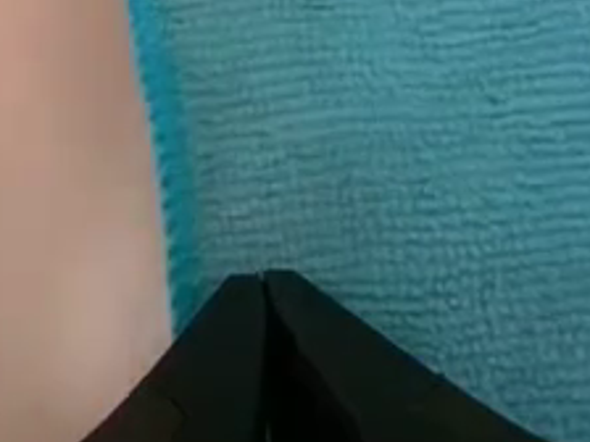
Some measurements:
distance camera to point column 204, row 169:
10.6 cm
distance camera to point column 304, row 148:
10.7 cm
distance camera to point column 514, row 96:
11.0 cm
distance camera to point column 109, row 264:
10.3 cm
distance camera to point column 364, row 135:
10.8 cm
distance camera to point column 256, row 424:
7.0 cm
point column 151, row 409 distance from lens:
6.9 cm
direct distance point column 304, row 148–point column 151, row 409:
4.7 cm
